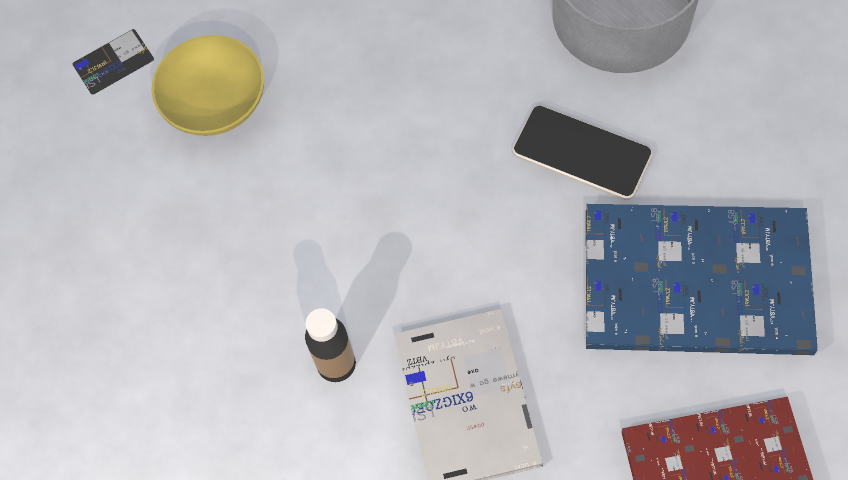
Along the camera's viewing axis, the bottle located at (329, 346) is 1.28 m out.
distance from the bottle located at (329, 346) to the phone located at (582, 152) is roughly 0.38 m
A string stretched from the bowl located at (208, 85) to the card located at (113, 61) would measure 0.12 m.
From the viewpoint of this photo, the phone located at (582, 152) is 1.46 m away.
